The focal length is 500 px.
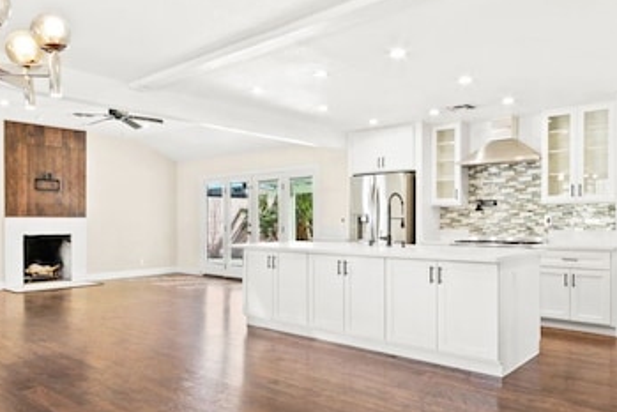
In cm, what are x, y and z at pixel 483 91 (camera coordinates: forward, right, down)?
(554, 177, -118)

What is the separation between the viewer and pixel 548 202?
6.34 m

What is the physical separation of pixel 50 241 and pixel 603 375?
8738mm

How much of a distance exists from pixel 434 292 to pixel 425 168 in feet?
10.6

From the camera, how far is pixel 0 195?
7.92 m

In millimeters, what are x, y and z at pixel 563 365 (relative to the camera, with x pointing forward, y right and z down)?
(4402, 2072, 1332)

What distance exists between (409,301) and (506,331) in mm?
755

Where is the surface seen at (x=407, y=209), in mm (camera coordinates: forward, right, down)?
(7217, 1331, 64)

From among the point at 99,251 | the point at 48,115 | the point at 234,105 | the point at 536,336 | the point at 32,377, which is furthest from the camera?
the point at 99,251

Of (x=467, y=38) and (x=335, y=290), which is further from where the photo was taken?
(x=335, y=290)

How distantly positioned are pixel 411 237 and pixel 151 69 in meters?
4.34

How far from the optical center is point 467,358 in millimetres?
4062

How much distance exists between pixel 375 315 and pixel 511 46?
245 cm

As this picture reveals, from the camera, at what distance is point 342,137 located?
26.1ft

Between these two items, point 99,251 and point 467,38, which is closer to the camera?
point 467,38

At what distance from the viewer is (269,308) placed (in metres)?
5.34

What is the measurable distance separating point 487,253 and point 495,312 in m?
0.55

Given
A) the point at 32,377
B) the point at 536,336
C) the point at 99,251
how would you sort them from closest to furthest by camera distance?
the point at 32,377 → the point at 536,336 → the point at 99,251

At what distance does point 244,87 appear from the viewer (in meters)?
5.22

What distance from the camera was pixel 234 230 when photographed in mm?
10394

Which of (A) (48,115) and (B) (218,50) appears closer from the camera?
(B) (218,50)

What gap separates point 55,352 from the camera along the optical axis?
13.8 feet

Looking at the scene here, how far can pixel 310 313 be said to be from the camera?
5.00 metres
